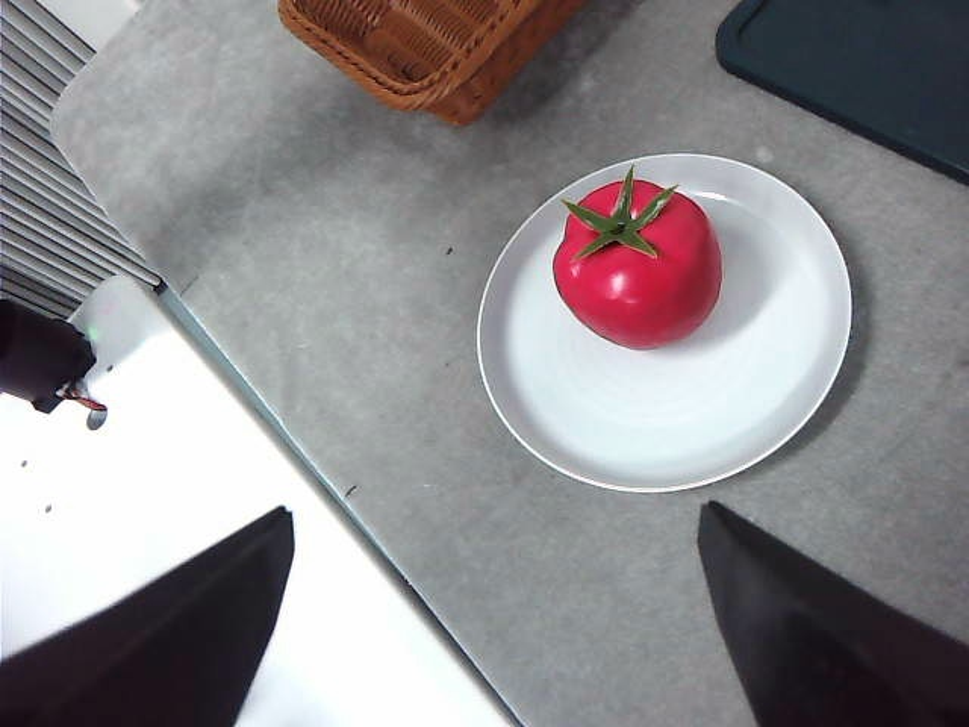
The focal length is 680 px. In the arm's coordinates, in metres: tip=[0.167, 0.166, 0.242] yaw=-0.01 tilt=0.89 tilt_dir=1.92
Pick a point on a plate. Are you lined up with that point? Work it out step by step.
Plate: at (682, 415)
Where the gripper would land, going straight down: (688, 626)
Gap right in the picture ≈ 0.009 m
Gap up in the picture ≈ 0.096 m
Picture right, in the arm's axes = (cos(yaw), sin(yaw)) = (cos(-0.01), sin(-0.01)) = (1.000, -0.010)
Picture up, in the arm's axes = (-sin(yaw), cos(yaw)) = (0.010, 1.000)
Move = gap right * picture right + gap up * picture up = 0.009 * (1.000, -0.010) + 0.096 * (0.010, 1.000) = (0.010, 0.096) m
New position = tip + move = (0.167, 0.166) + (0.010, 0.096) = (0.177, 0.262) m
Length of the move = sqrt(0.010^2 + 0.096^2) = 0.097 m
Lined up (within 0.02 m)? 0.097 >= 0.02, so no
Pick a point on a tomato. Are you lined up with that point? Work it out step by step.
Tomato: at (638, 273)
Where the gripper would land, going straight down: (688, 626)
Gap right in the picture ≈ 0.006 m (measured in the arm's xy plane; from this camera angle, the point appears left of the landing spot)
Gap up in the picture ≈ 0.140 m
Picture right, in the arm's axes = (cos(yaw), sin(yaw)) = (cos(-0.01), sin(-0.01)) = (1.000, -0.010)
Picture up, in the arm's axes = (-sin(yaw), cos(yaw)) = (0.010, 1.000)
Move = gap right * picture right + gap up * picture up = 0.006 * (1.000, -0.010) + 0.140 * (0.010, 1.000) = (0.007, 0.140) m
New position = tip + move = (0.167, 0.166) + (0.007, 0.140) = (0.174, 0.306) m
Length of the move = sqrt(0.007^2 + 0.140^2) = 0.140 m
Lined up (within 0.02 m)? 0.140 >= 0.02, so no
